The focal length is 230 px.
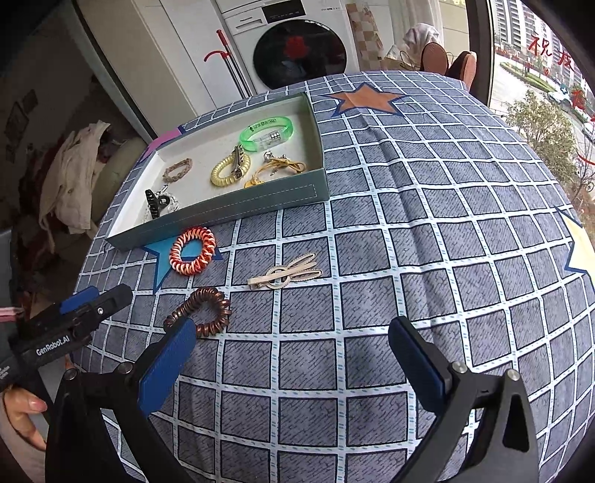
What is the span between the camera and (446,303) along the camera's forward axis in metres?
0.125

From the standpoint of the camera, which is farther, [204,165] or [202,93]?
[202,93]

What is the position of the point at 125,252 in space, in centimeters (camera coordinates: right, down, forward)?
(-22.8, -0.2, 25.6)

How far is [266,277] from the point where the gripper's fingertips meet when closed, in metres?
0.048

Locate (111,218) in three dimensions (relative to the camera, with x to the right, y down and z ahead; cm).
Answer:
(-35.2, -6.9, 34.1)

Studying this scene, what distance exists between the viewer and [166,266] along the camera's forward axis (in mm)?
214

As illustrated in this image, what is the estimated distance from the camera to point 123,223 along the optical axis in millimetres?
267

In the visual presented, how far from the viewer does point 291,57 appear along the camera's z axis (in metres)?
0.863

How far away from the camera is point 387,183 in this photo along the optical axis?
18.9 cm

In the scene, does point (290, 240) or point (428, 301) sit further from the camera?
point (290, 240)

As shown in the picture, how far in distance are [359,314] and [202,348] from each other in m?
0.119

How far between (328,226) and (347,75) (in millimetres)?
406

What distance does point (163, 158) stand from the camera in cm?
35.7

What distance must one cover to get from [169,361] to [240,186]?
0.201 metres

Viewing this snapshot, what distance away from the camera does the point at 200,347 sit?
0.520 ft

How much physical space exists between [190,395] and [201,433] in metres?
0.032

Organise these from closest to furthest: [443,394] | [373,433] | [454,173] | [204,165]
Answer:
[443,394], [373,433], [454,173], [204,165]

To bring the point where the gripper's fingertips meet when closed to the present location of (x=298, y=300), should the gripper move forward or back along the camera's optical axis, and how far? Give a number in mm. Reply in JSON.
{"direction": "forward", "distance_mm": 30}

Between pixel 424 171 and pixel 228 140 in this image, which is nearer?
pixel 424 171

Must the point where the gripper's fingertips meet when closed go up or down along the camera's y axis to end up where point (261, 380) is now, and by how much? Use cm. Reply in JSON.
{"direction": "down", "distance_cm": 4.8}

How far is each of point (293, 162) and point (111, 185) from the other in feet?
3.316

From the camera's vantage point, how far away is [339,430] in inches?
4.15

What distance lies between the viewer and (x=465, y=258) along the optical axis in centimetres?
13.4

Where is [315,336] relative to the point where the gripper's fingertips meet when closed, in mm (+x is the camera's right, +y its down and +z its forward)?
(15, 17, 12)

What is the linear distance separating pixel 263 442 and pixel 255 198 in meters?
0.190

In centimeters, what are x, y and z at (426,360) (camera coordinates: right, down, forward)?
(5.1, 4.0, 6.8)

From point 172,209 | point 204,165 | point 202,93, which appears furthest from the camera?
point 202,93
